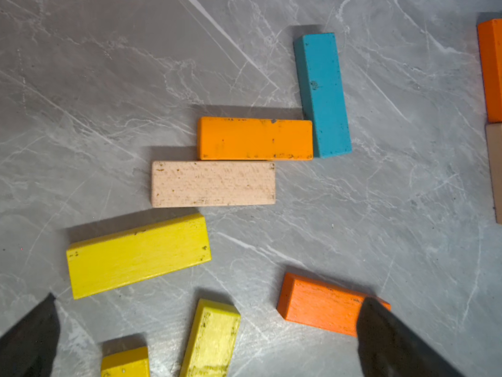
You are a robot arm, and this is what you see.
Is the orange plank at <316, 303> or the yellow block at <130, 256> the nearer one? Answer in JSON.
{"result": "yellow block"}
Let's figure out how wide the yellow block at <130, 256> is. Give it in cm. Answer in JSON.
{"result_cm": 3.1}
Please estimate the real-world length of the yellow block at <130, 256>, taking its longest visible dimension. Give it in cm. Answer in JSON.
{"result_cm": 8.7}
